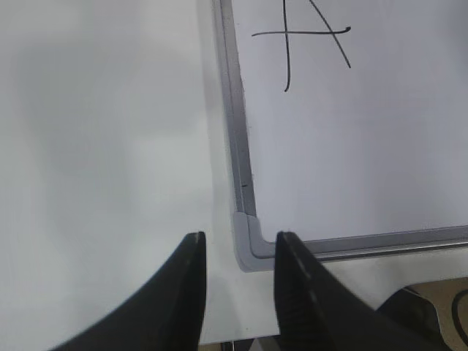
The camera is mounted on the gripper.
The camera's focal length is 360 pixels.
Getting the fingertips onto the short black stroke requires moving 103 mm to the right, 67 mm up and 331 mm forward.
